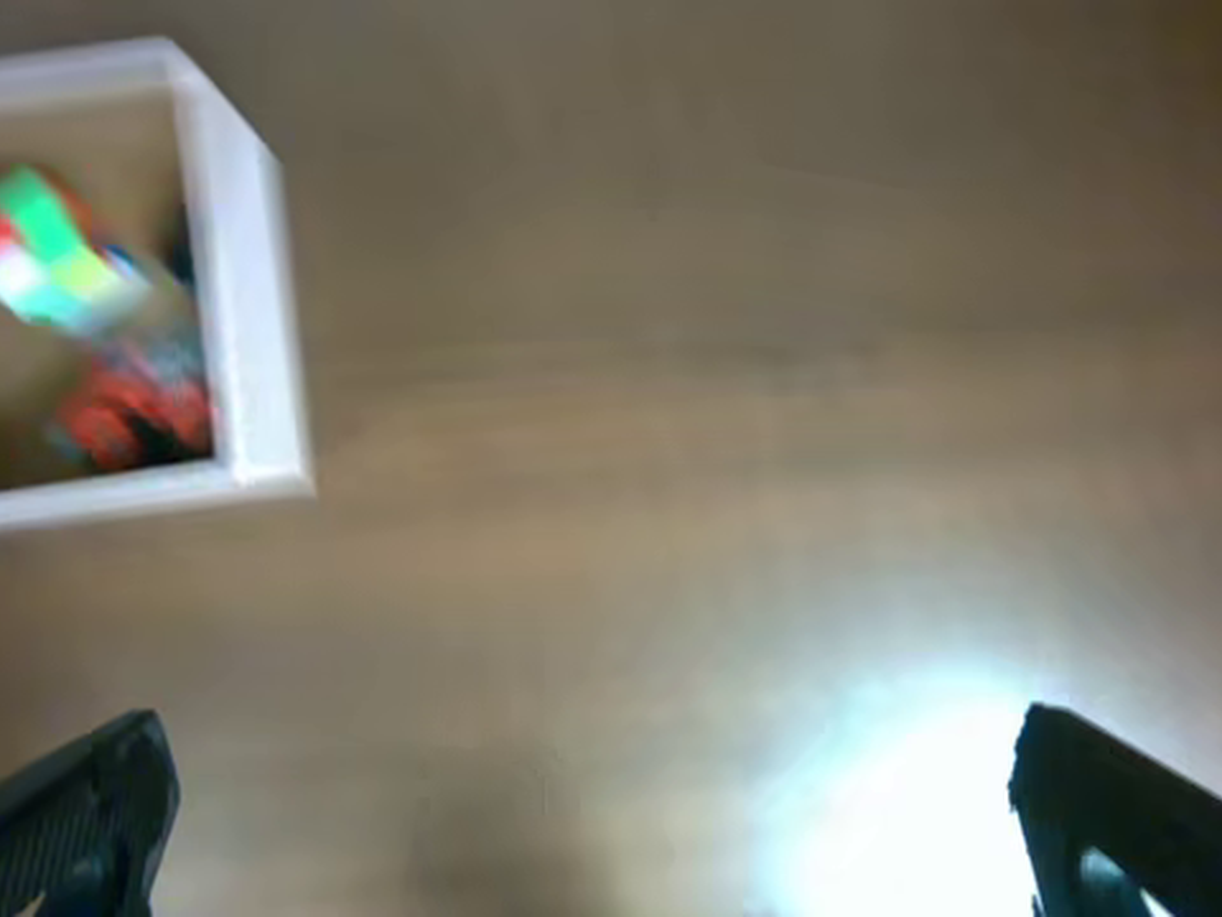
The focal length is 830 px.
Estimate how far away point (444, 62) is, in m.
0.470
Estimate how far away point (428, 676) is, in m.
0.446
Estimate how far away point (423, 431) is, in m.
0.455
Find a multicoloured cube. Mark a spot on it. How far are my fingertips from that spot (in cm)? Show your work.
Where the fingertips would meet: pixel (571, 759), depth ≈ 9.5 cm
Multicoloured cube: pixel (62, 278), depth ≈ 41.0 cm
Ahead = object depth − fingertip depth = 41.0 − 9.5 = 31.5 cm
Right of the fingertips ≈ -25.5 cm
Down from the fingertips ≈ -12.3 cm
Total distance = √(ahead² + right² + down²) = √(31.5² + (-25.5)² + (-12.3)²) = 42.4 cm
